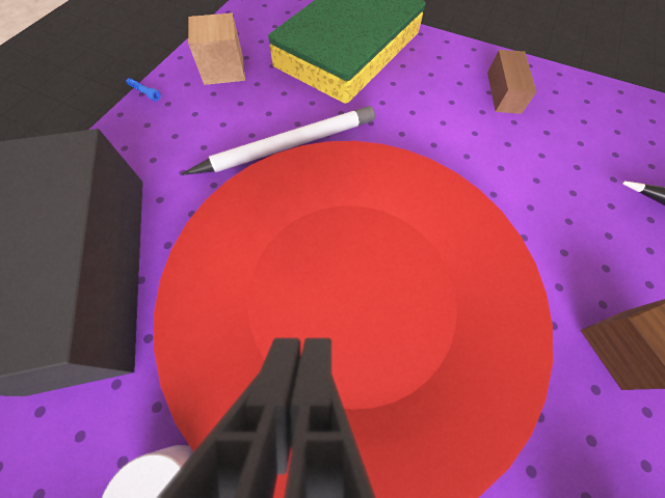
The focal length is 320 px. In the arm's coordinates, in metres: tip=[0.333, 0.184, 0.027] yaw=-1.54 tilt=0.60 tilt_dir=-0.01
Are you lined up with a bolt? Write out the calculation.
Bolt: at (142, 88)
Spot straight below the gripper: (309, 374)
Error right in the image ≈ -0.120 m
Error up in the image ≈ 0.186 m
Image right, in the arm's axes = (cos(yaw), sin(yaw)) = (cos(-1.54), sin(-1.54)) = (0.031, -1.000)
Image up, in the arm's axes = (-sin(yaw), cos(yaw)) = (1.000, 0.031)
Move = error right × image right + error up × image up = -0.120 × (0.031, -1.000) + 0.186 × (1.000, 0.031) = (0.182, 0.126) m
Goal = tip + move = (0.333, 0.184) + (0.182, 0.126) = (0.515, 0.310) m
Length of the move = √(0.182² + 0.126²) = 0.221 m
Lined up (within 0.02 m)? 0.221 ≥ 0.02, so no
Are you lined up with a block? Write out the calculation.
Block: at (67, 261)
Spot straight below the gripper: (309, 374)
Error right in the image ≈ -0.095 m
Error up in the image ≈ 0.039 m
Image right, in the arm's axes = (cos(yaw), sin(yaw)) = (cos(-1.54), sin(-1.54)) = (0.031, -1.000)
Image up, in the arm's axes = (-sin(yaw), cos(yaw)) = (1.000, 0.031)
Move = error right × image right + error up × image up = -0.095 × (0.031, -1.000) + 0.039 × (1.000, 0.031) = (0.036, 0.096) m
Goal = tip + move = (0.333, 0.184) + (0.036, 0.096) = (0.369, 0.280) m
Length of the move = √(0.036² + 0.096²) = 0.103 m
Lined up (within 0.02 m)? 0.103 ≥ 0.02, so no
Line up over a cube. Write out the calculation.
Cube: at (216, 48)
Spot straight below the gripper: (309, 374)
Error right in the image ≈ -0.066 m
Error up in the image ≈ 0.201 m
Image right, in the arm's axes = (cos(yaw), sin(yaw)) = (cos(-1.54), sin(-1.54)) = (0.031, -1.000)
Image up, in the arm's axes = (-sin(yaw), cos(yaw)) = (1.000, 0.031)
Move = error right × image right + error up × image up = -0.066 × (0.031, -1.000) + 0.201 × (1.000, 0.031) = (0.199, 0.072) m
Goal = tip + move = (0.333, 0.184) + (0.199, 0.072) = (0.532, 0.256) m
Length of the move = √(0.199² + 0.072²) = 0.212 m
Lined up to begin with (within 0.02 m)? 0.212 ≥ 0.02, so no
